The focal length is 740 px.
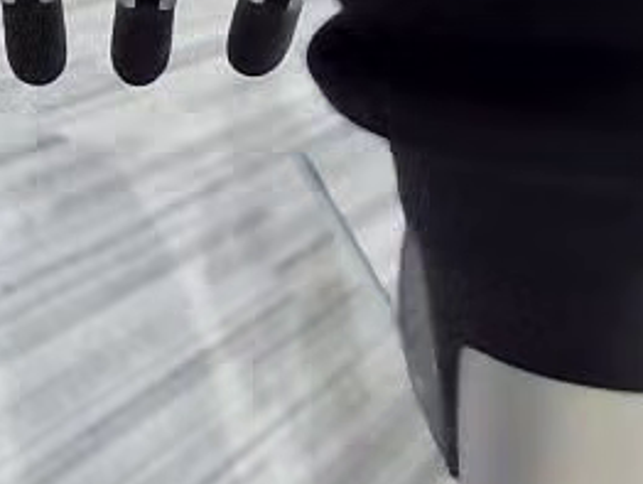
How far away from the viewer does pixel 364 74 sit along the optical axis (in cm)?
6.4

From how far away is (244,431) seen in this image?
76.9 centimetres

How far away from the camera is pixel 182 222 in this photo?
0.80 metres

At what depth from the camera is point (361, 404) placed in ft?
2.92

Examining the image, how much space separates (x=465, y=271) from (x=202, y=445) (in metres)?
0.70

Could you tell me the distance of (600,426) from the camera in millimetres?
71

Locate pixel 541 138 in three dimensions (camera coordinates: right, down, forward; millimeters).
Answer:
(15, -7, 54)

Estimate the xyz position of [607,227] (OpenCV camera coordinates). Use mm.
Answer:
(20, -1, 57)

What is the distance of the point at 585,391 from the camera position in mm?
69

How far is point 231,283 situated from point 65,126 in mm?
251

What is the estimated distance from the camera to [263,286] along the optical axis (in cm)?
84.8

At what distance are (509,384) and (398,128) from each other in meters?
0.03

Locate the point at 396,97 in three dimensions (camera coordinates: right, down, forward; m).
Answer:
(0.006, -0.012, 0.061)

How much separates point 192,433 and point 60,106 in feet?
1.19

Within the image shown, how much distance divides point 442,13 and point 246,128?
87.3 centimetres

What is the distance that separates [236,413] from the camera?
2.527ft

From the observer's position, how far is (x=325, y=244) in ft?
3.07
